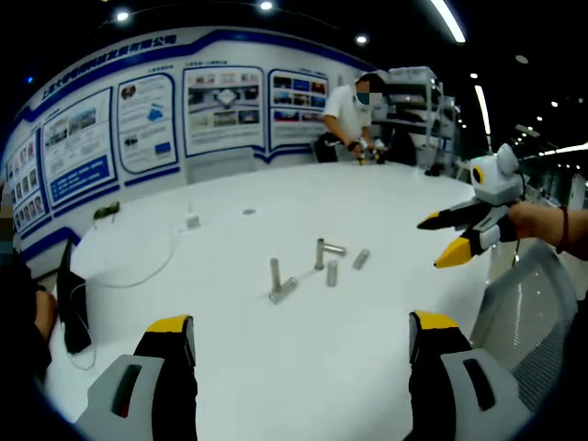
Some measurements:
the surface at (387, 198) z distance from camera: 26.8 inches
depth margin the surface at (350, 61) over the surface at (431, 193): 60.2 inches
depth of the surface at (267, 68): 70.9 inches
